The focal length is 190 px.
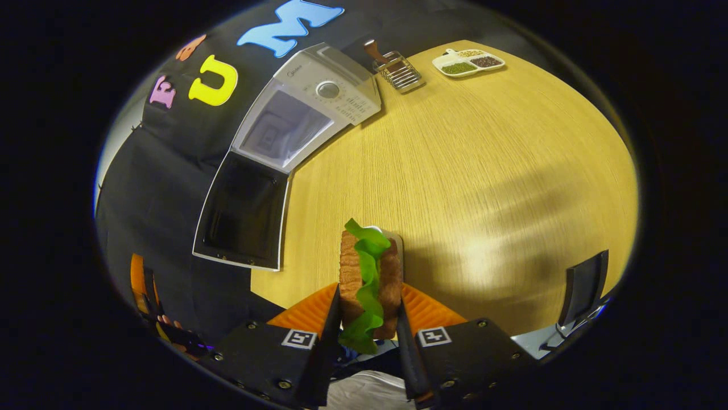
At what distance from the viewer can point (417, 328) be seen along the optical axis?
7.5 centimetres

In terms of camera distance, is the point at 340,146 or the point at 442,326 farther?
the point at 340,146

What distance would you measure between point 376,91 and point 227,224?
508 millimetres

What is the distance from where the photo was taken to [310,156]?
1.698ft

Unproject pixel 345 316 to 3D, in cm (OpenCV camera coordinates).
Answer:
(-1.4, 8.5, 10.6)

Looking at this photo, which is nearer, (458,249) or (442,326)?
(442,326)

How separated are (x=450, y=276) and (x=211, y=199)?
0.50m

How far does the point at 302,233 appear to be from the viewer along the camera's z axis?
0.40m

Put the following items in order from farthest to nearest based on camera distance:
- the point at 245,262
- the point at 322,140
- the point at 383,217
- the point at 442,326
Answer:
the point at 322,140
the point at 245,262
the point at 383,217
the point at 442,326

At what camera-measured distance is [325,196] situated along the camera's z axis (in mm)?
381

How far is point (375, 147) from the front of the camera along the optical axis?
12.81 inches

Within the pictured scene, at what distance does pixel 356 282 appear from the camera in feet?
0.38

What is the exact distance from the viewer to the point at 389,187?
0.27 metres

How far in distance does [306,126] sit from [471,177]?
441 millimetres

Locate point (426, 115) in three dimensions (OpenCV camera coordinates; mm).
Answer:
(105, -181, 263)

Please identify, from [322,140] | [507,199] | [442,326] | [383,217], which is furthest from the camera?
[322,140]

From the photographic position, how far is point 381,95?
1.261 ft

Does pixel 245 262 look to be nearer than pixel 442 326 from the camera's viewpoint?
No

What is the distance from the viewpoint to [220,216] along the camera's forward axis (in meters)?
0.34

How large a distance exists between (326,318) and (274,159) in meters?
0.55

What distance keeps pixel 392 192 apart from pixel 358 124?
255 mm

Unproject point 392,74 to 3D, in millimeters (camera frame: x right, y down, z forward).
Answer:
(58, -323, 283)

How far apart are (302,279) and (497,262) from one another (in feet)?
1.16
